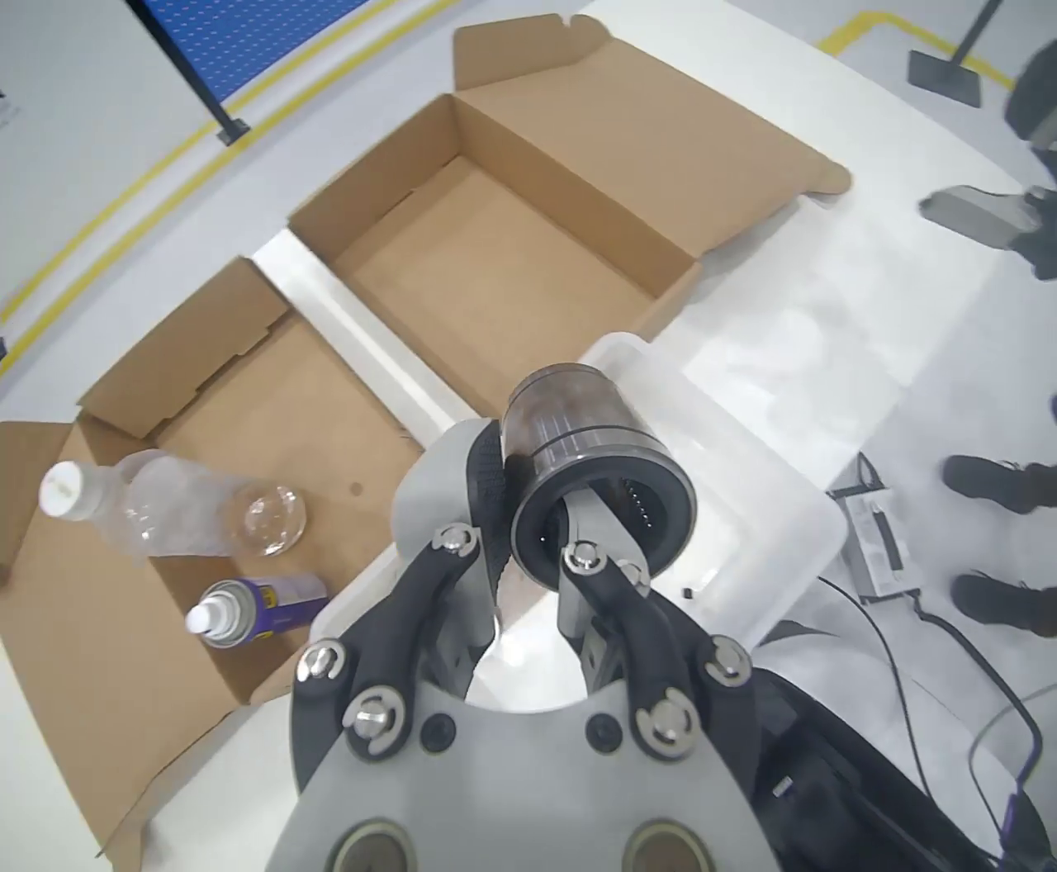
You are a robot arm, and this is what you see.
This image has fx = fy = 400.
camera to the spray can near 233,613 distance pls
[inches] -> Roughly 10 in
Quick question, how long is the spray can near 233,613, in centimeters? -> Roughly 10 cm
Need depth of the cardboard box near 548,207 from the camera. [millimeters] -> Roughly 402 mm
